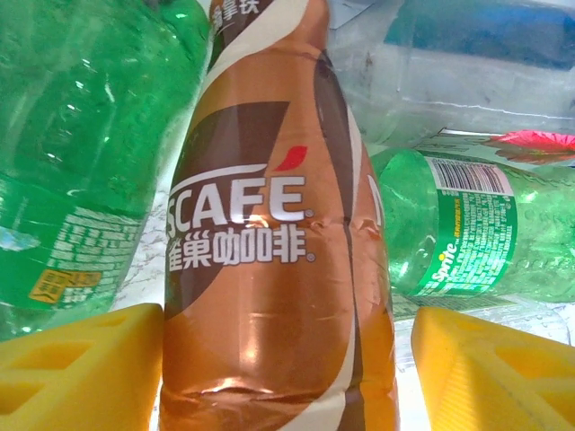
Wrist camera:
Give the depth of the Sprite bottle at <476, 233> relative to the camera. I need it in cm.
12.2 cm

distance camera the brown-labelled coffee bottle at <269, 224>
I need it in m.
0.070 m

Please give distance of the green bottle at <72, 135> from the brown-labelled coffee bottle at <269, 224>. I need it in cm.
6.1 cm

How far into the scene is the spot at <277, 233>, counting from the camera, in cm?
7.0 cm

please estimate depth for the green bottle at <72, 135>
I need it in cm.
9.1 cm

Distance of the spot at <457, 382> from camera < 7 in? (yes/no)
yes

